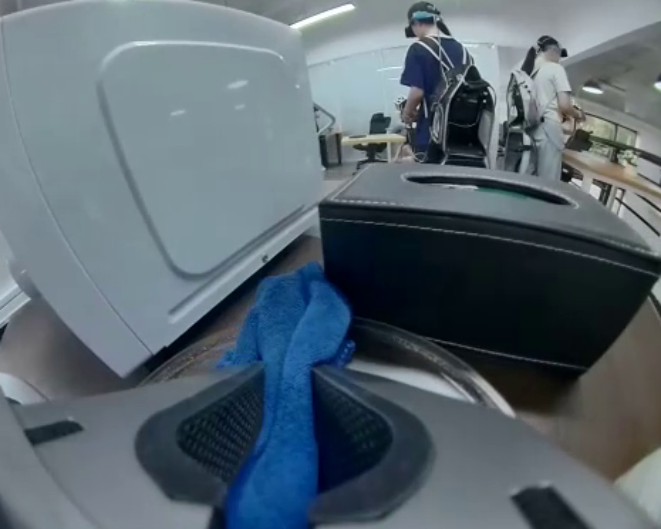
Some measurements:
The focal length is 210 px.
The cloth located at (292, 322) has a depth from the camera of 4.6 inches.
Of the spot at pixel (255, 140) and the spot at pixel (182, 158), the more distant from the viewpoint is the spot at pixel (255, 140).
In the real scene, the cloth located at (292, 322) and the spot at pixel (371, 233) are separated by 2.6 inches, point to point.
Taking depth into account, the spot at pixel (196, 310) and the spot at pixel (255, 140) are 6.1 inches apart.
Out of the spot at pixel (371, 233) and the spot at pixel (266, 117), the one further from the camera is the spot at pixel (266, 117).
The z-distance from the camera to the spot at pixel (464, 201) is 4.3 inches.
